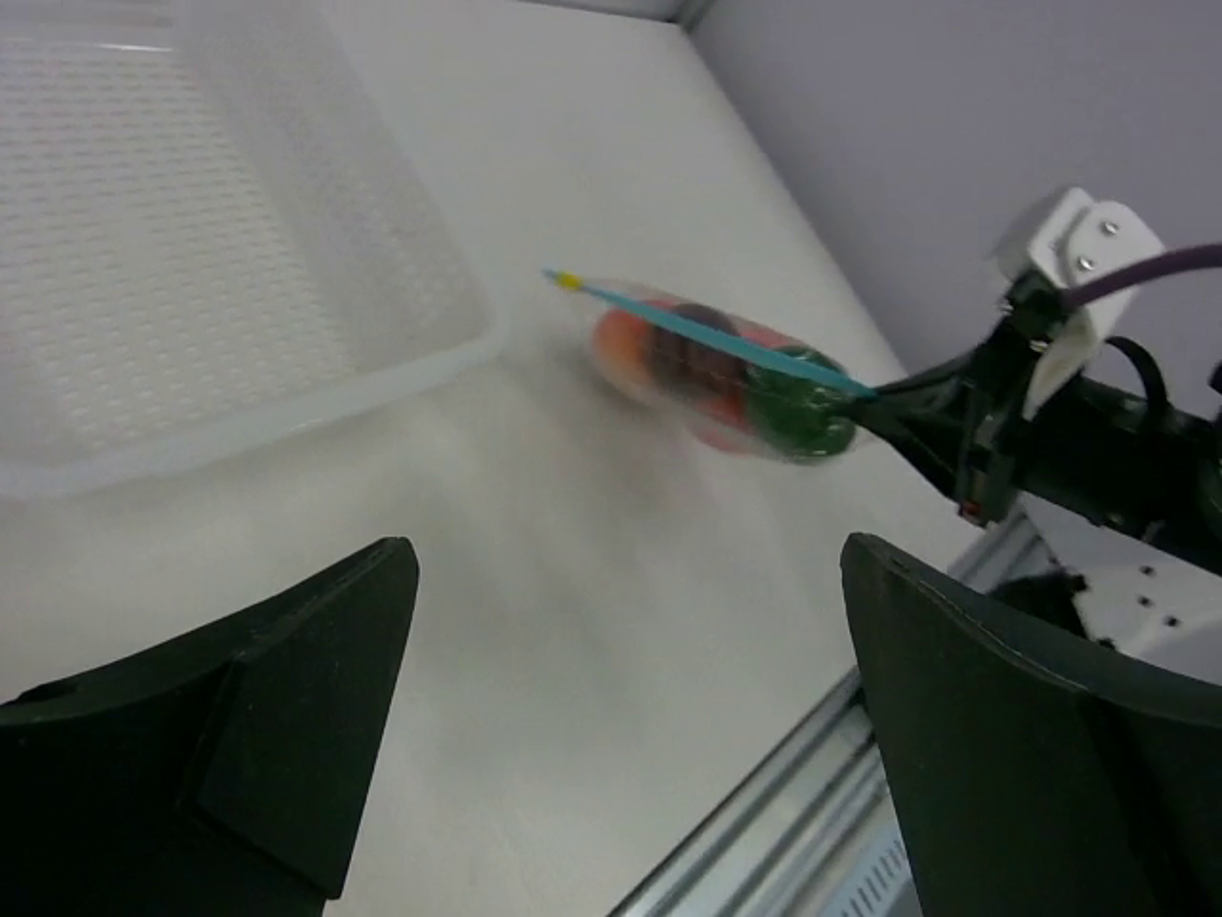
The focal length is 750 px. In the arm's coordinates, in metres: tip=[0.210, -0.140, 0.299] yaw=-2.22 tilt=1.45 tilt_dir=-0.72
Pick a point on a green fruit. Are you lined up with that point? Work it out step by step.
Green fruit: at (795, 415)
Where the gripper would land if lowered vertically: (320, 766)
Gap right in the image ~ 0.194 m
Gap up in the image ~ 0.188 m
Image right, in the arm's axes = (cos(yaw), sin(yaw)) = (cos(-2.22), sin(-2.22)) = (-0.605, -0.797)
Image up, in the arm's axes = (-sin(yaw), cos(yaw)) = (0.797, -0.605)
Move = gap right * image right + gap up * image up = 0.194 * (-0.605, -0.797) + 0.188 * (0.797, -0.605) = (0.032, -0.268) m
Target = tip + move = (0.210, -0.140) + (0.032, -0.268) = (0.242, -0.408) m
Distance to move = sqrt(0.032**2 + (-0.268)**2) = 0.270 m
Lined up (within 0.02 m)? 0.270 >= 0.02, so no
